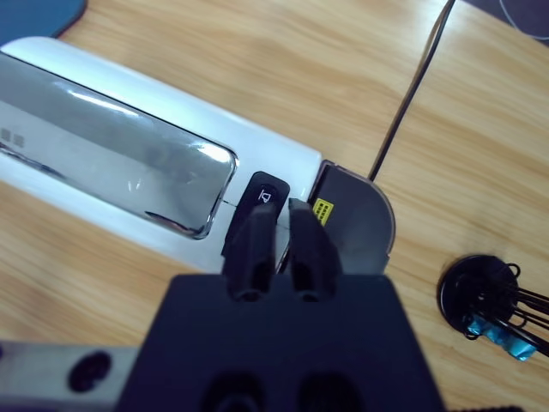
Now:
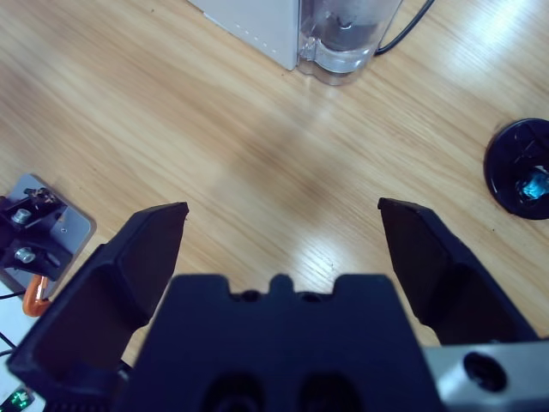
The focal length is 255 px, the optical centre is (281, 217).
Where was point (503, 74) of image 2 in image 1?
[442, 220]
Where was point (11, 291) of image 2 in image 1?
out of view
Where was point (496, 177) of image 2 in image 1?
[447, 310]
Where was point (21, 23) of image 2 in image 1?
[18, 242]
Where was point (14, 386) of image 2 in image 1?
out of view
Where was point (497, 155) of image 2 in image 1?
[446, 293]
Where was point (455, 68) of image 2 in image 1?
[401, 225]
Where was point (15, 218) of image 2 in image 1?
out of view
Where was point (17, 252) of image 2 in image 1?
out of view
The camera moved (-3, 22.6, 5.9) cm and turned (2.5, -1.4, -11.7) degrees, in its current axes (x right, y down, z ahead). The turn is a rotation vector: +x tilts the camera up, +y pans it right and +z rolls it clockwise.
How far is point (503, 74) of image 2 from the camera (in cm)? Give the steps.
In image 1: (442, 220)
Lens distortion: too large to triangulate
Estimated depth ~ 27.9 cm
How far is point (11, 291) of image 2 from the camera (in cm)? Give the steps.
In image 1: out of view, so can't triangulate
Estimated depth ~ 29.5 cm
